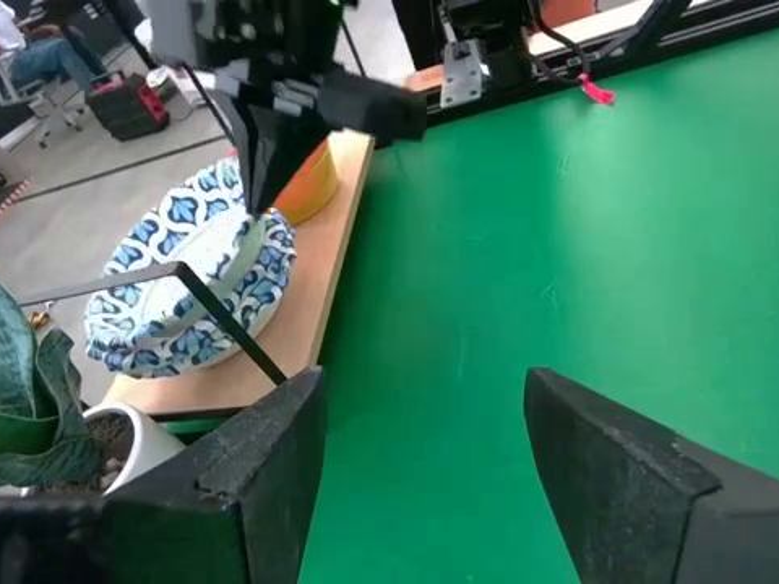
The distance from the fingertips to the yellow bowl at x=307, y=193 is 41.8 cm.
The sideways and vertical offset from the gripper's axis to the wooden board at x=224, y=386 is 12.7 cm left and 14.3 cm down.
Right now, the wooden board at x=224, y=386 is 31.6 cm from the gripper tips.
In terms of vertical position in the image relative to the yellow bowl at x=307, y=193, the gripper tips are further down.
